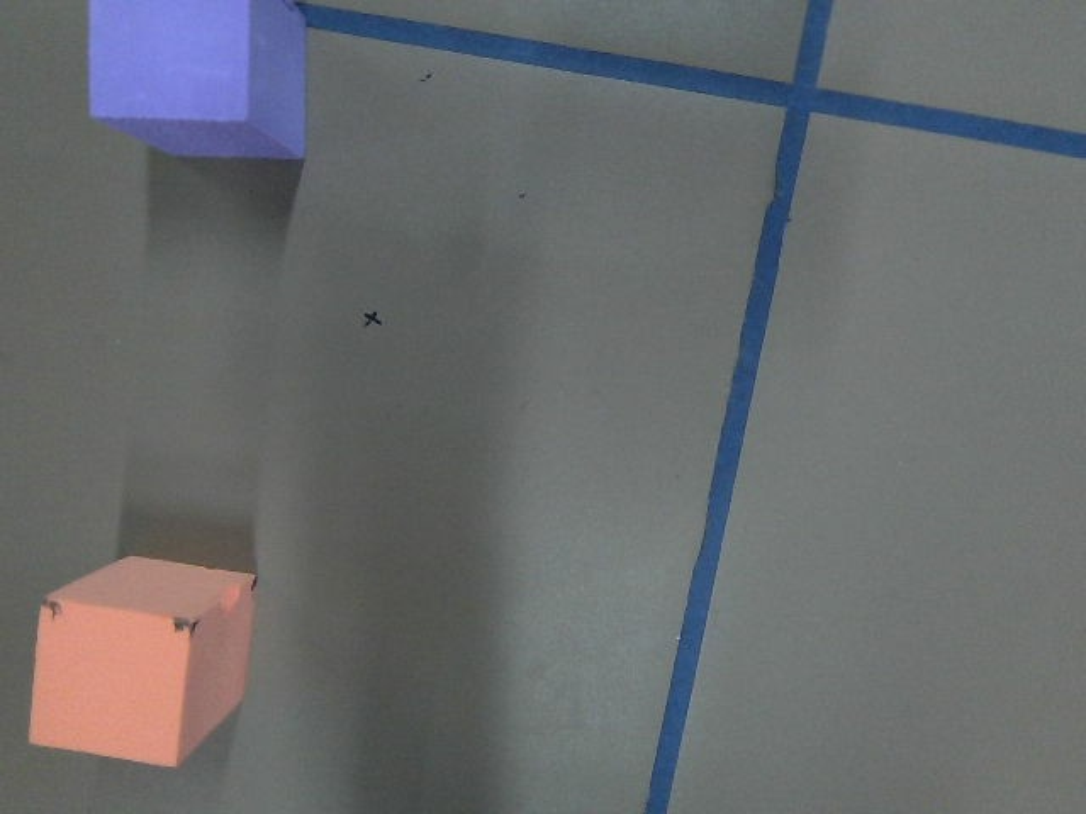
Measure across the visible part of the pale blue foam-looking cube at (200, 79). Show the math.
Physical span: about 8.1 cm
Edges: (90, 79), (304, 79)
Span in the image = 304 - 90 = 214 px
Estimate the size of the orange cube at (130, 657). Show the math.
Physical span: about 8.6 cm
Edges: (38, 643), (246, 676)
Span in the image = sqrt((246 - 38)^2 + (676 - 643)^2) = 211 px
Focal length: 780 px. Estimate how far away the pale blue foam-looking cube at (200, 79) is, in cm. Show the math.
Depth = focal length * physical span / span in the image = 780 * 8.1 / 214 = 29.5 cm
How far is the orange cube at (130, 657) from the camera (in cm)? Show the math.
Depth = focal length * physical span / span in the image = 780 * 8.6 / 211 = 31.8 cm
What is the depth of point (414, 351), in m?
0.346
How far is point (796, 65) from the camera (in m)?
0.330
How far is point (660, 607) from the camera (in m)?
0.351
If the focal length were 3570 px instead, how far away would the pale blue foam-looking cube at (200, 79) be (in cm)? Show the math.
Depth = focal length * physical span / span in the image = 3570 * 8.1 / 214 = 135.1 cm
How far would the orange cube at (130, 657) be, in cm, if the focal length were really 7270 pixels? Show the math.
Depth = focal length * physical span / span in the image = 7270 * 8.6 / 211 = 296.3 cm
